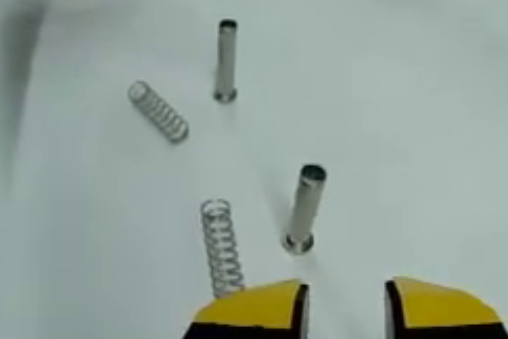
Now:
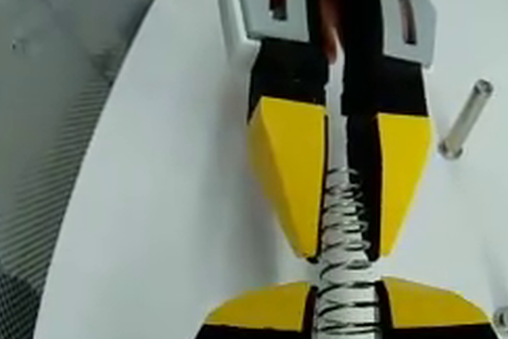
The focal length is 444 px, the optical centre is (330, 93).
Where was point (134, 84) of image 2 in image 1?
out of view
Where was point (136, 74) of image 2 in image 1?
out of view
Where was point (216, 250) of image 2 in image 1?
[24, 216]
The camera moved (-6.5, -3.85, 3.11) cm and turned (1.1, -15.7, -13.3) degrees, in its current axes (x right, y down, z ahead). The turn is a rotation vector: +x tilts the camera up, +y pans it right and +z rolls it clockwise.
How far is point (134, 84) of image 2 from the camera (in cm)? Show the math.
Same point in image 1: out of view, so can't triangulate
Depth ≈ 27.2 cm
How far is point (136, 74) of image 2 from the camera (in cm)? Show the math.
Same point in image 1: out of view, so can't triangulate
Depth ≈ 28.0 cm
